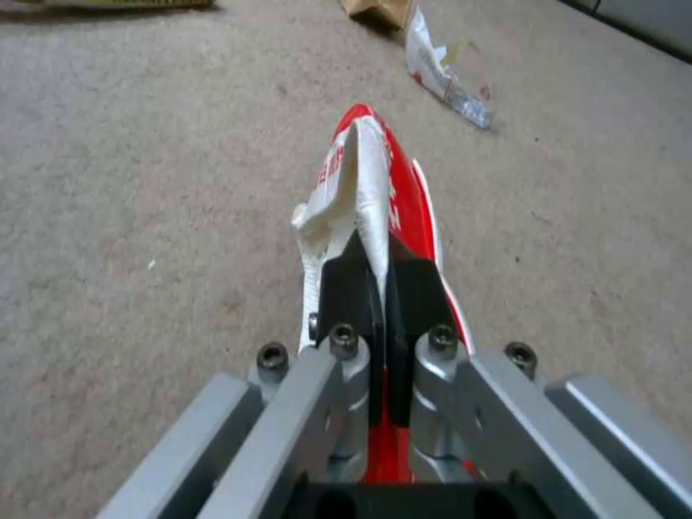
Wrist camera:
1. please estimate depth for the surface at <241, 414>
76 mm
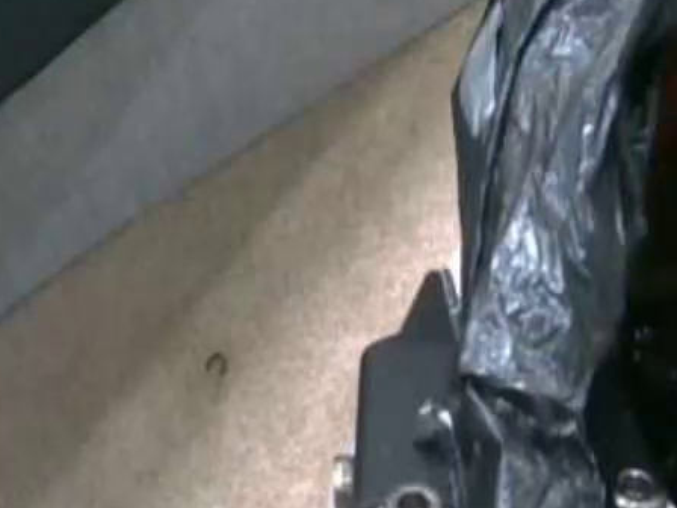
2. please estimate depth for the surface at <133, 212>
547 mm
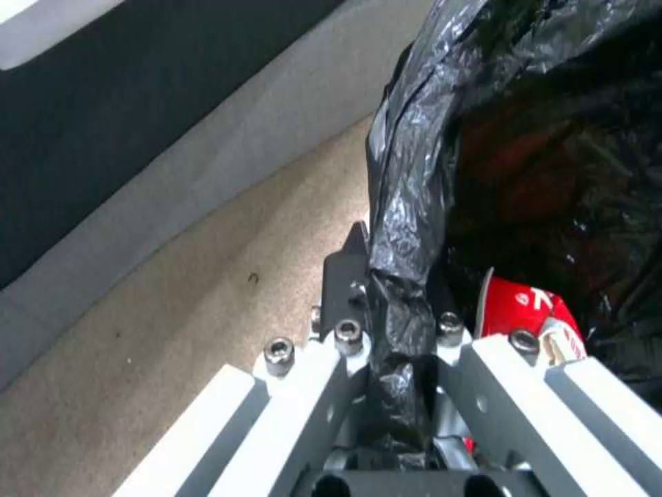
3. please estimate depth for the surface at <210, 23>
348 mm
